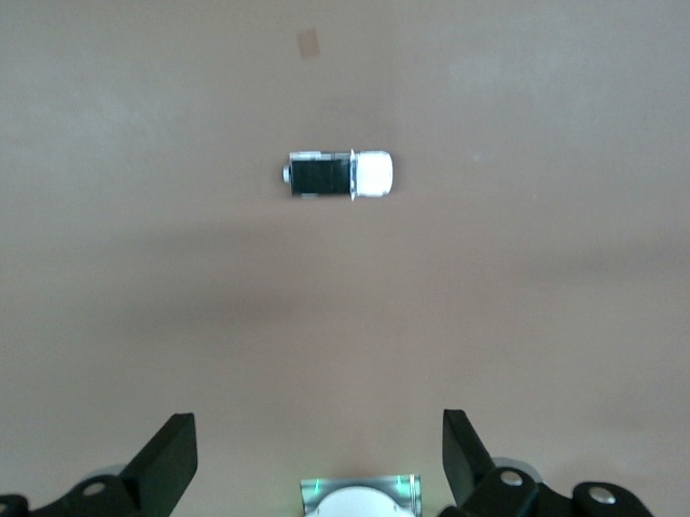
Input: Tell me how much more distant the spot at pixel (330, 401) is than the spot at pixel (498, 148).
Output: Just about 11.5 centimeters.
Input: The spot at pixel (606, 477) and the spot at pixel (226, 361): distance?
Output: It's about 63.0 centimeters.
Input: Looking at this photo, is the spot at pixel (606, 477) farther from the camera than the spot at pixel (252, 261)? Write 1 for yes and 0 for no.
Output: 1
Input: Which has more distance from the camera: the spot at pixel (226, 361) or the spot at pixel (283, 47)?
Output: Farther: the spot at pixel (226, 361)
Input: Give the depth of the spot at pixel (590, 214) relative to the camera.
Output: It's roughly 54.3 centimeters from the lens.
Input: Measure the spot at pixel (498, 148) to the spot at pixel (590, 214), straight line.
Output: About 15.3 centimeters, straight-line.
